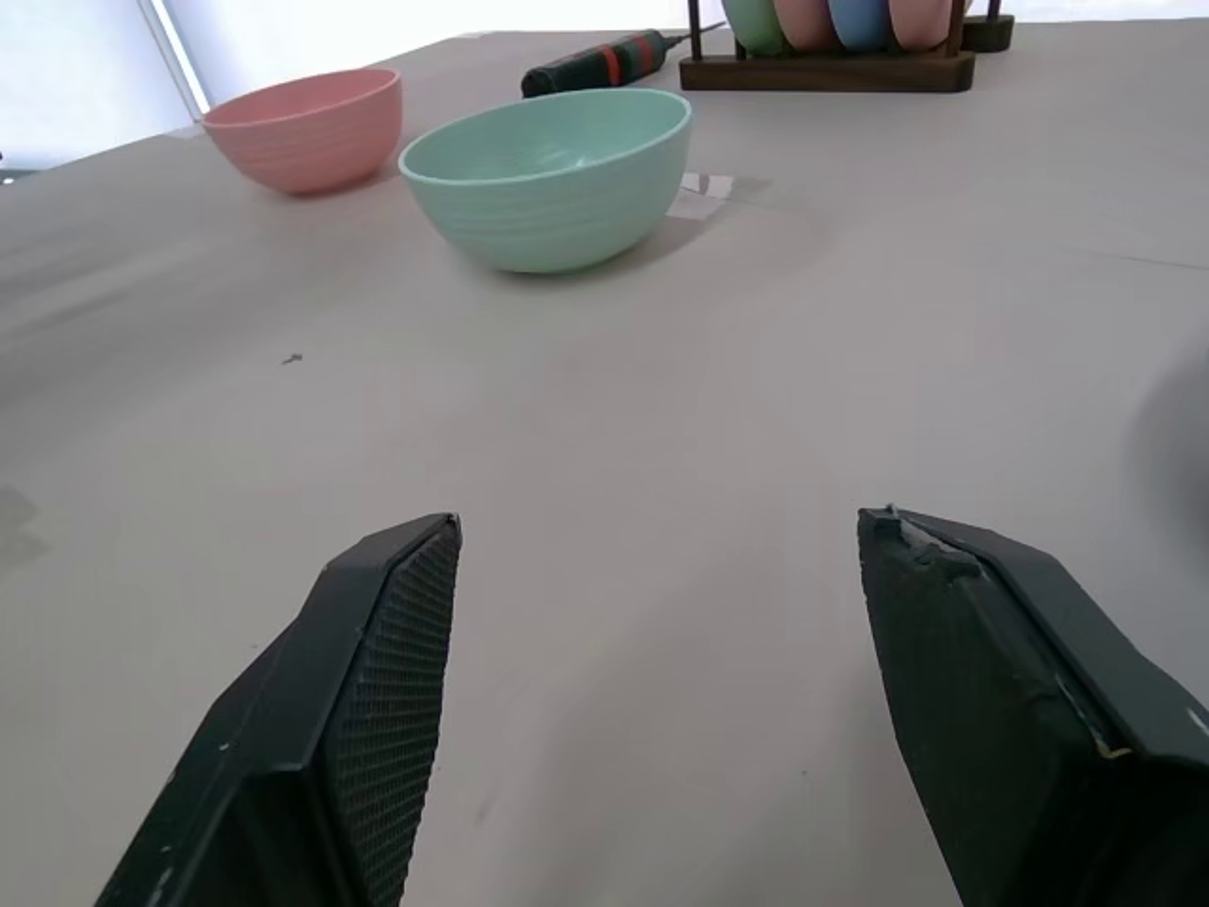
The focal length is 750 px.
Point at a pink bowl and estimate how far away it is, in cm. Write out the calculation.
Pixel: (316, 133)
Opposite edges: (226, 156), (401, 113)
Size in pixels = sqrt((401 - 226)^2 + (156 - 113)^2) = 180 px
Physical size: about 11.1 cm
Depth = focal length * physical size / size in pixels = 750 * 11.1 / 180 = 46.2 cm
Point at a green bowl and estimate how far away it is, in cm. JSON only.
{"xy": [548, 184], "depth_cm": 27.5}
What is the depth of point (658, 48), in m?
0.605
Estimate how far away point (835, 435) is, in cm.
21.2
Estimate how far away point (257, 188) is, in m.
0.531
